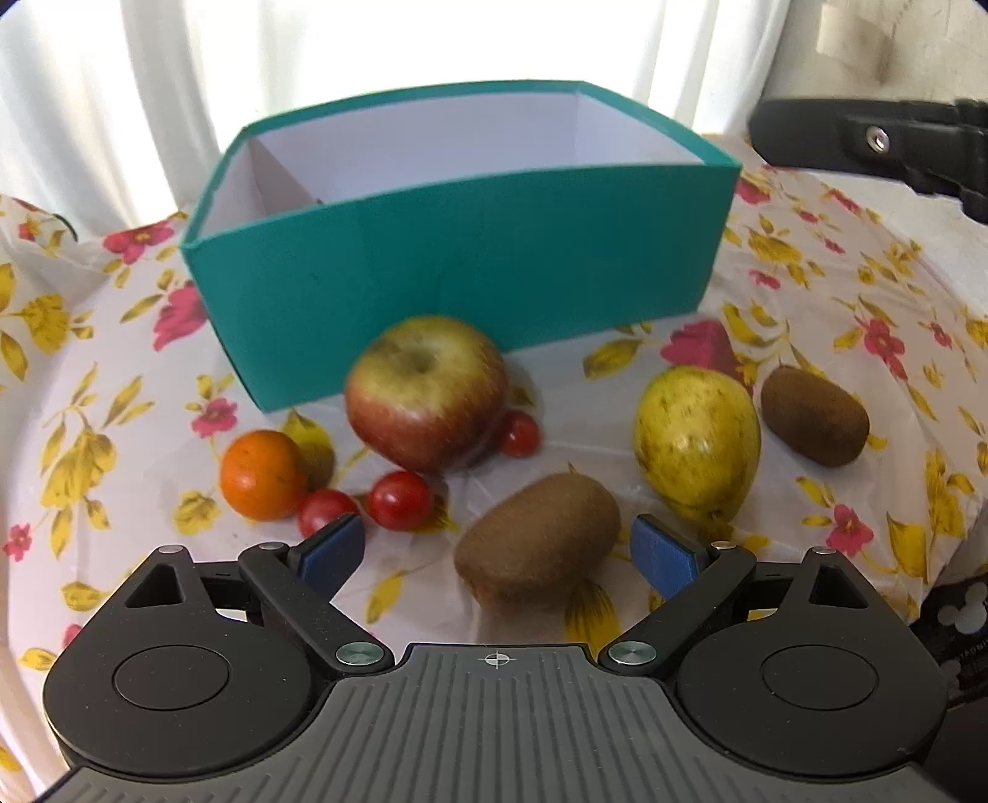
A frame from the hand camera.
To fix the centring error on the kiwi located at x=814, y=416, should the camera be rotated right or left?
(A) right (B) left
A
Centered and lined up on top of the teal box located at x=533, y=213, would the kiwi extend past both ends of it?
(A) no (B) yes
A
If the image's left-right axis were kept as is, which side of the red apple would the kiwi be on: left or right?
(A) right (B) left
A
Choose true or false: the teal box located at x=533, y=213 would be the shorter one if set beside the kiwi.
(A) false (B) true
A
